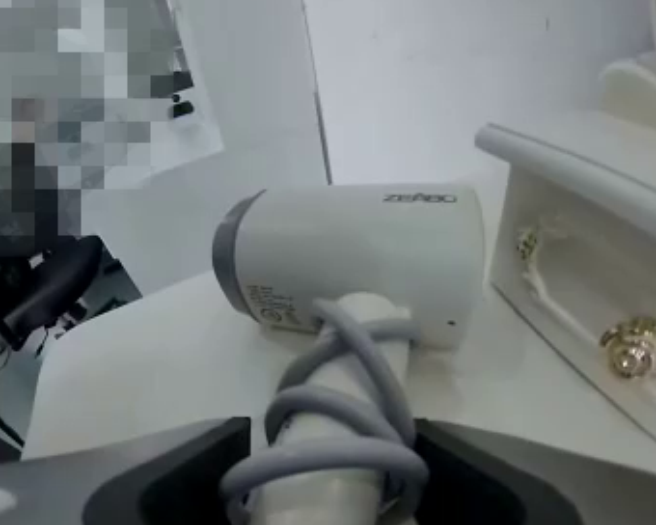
Check whether the distance from the camera to the point at 579,327 exceeds 200 millimeters. Return JSON.
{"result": false}
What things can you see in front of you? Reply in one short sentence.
I can see a white hair dryer with a grey cord wrapped around it, a white tabletop, a white drawer front with an ornate handle, and part of a black chair.
In this picture, how far from the camera is the point at 259,404? Use millimeters. Roughly is fine. Return JSON.
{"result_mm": 123}
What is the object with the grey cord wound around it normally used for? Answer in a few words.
Drying hair
Of the white hair dryer at 355,263 and the handle at 325,419, which has the smaller depth? Return JSON.
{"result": "handle"}
Say the depth of the point at 280,43. Use millimeters. Roughly is fine. Return JSON.
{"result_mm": 547}
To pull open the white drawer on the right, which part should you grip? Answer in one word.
Handle
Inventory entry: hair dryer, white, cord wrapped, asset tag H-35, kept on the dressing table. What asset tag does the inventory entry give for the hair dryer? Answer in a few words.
Asset tag H-35
